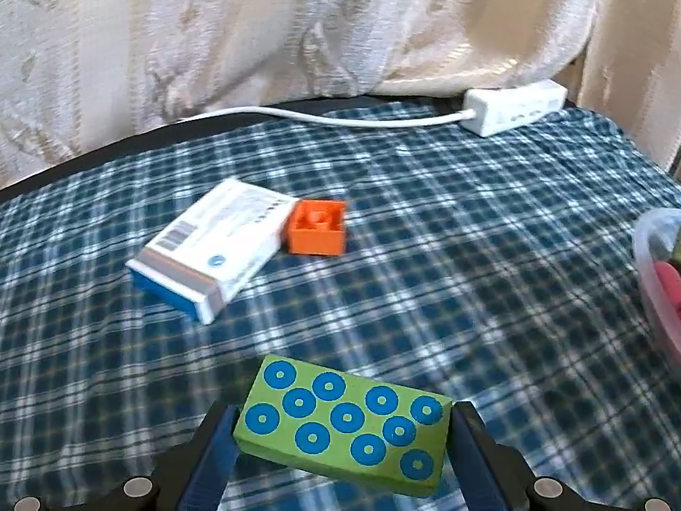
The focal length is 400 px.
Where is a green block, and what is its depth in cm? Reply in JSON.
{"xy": [308, 417], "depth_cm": 11.2}
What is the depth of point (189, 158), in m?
0.336
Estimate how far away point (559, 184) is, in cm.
32.2
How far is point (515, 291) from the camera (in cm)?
23.5
